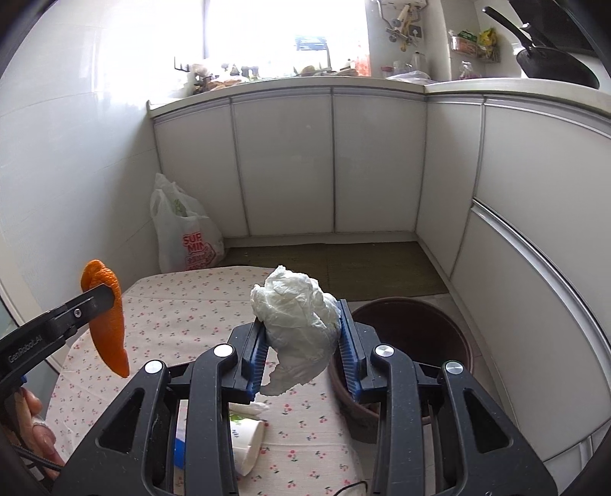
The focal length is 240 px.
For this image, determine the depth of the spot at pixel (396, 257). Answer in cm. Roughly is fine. 103 cm
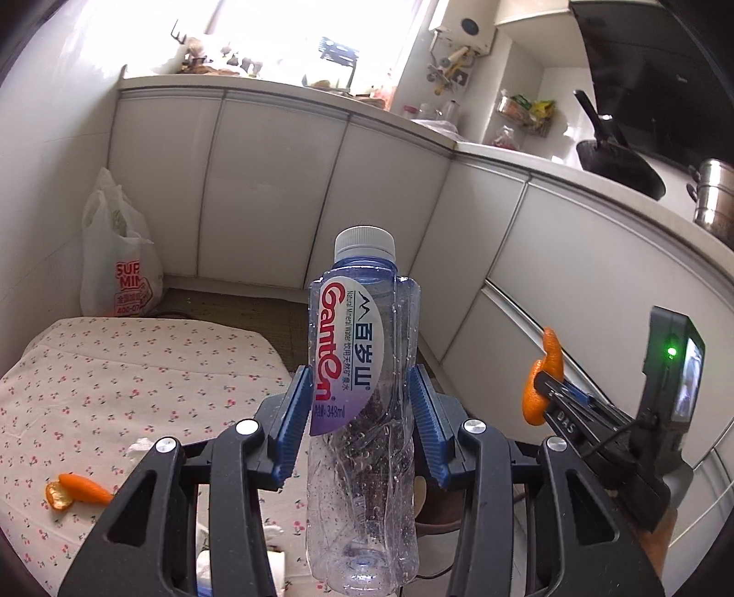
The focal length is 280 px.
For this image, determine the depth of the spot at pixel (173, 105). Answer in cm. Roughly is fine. 55 cm
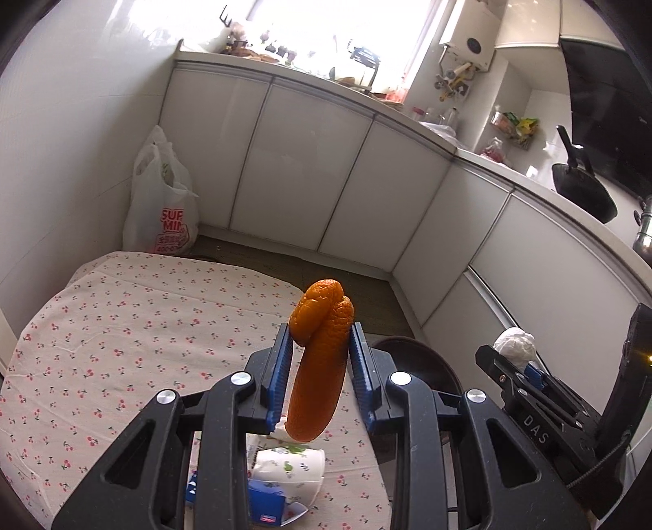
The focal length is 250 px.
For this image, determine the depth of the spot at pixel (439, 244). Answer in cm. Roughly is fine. 93 cm
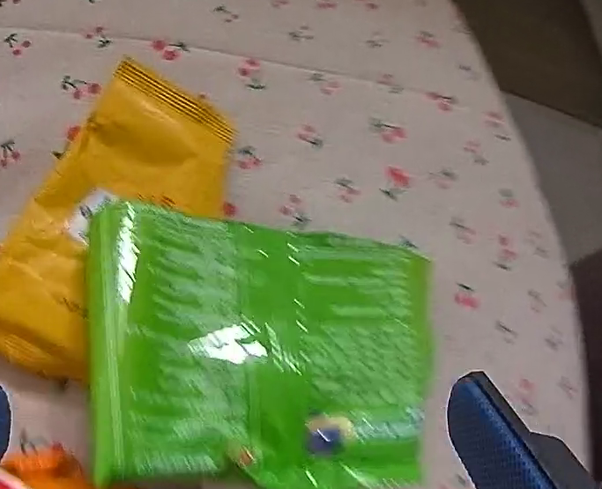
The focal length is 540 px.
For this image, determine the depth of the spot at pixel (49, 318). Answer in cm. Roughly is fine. 18 cm
